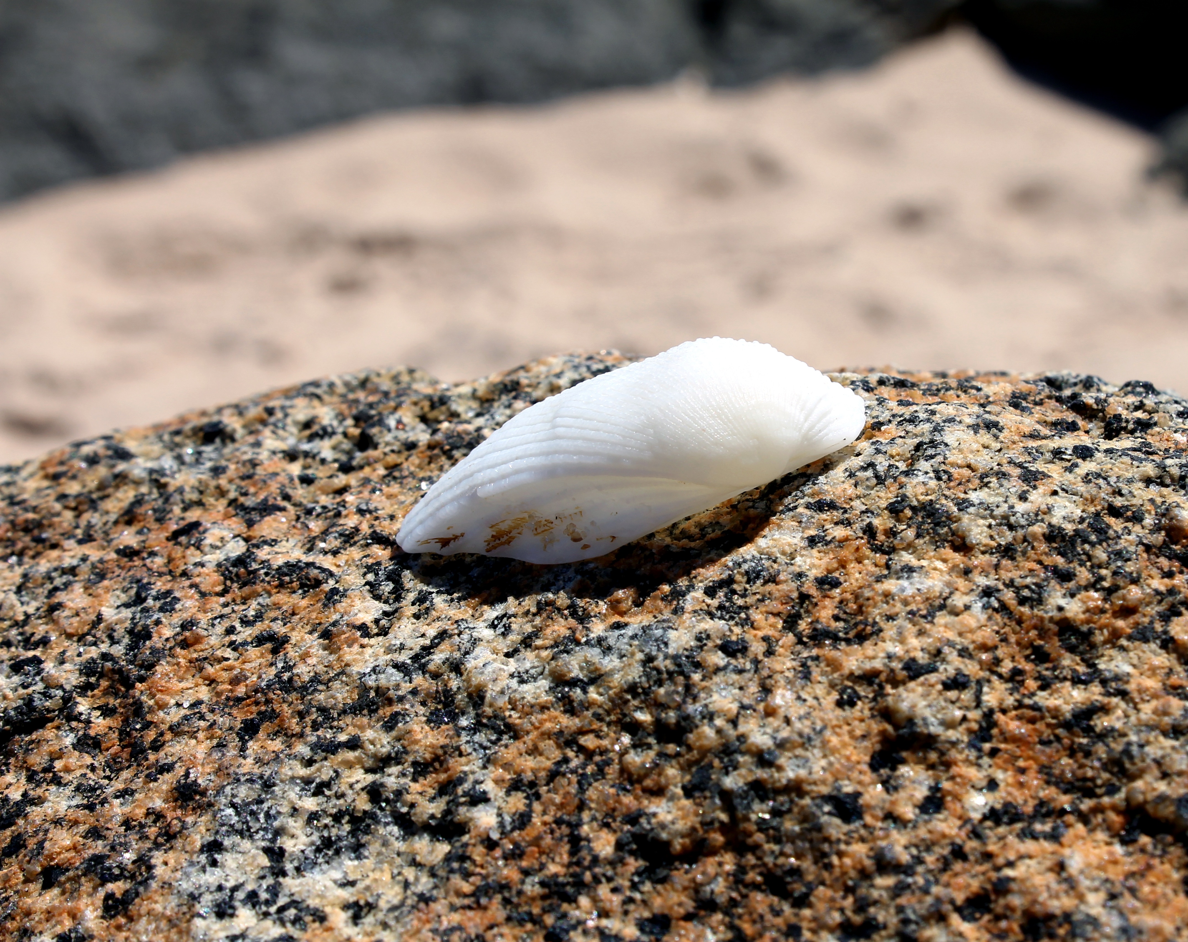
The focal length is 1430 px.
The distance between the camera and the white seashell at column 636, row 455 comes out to 127mm.
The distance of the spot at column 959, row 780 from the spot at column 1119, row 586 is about 22mm.
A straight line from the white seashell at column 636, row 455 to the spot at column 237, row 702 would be 42mm long.
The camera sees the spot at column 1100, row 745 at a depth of 112mm.
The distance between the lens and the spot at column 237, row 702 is 128mm.
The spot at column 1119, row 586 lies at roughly 120mm from the camera.
